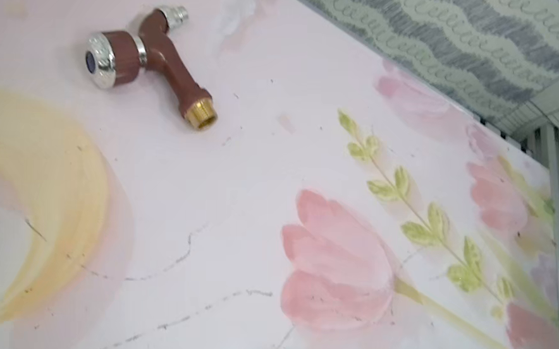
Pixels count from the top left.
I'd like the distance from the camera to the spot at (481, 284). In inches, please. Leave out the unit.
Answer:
15.4
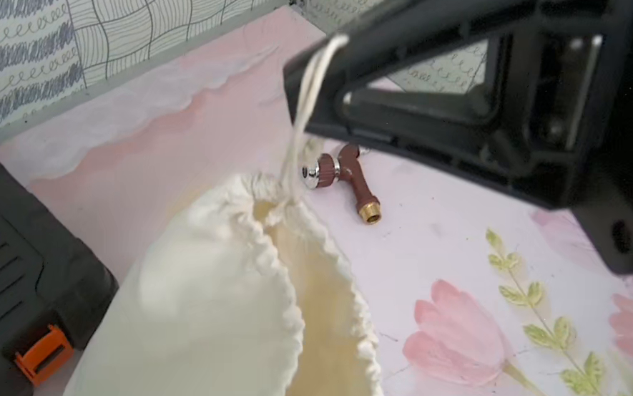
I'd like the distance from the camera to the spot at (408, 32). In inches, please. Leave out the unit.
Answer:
4.6
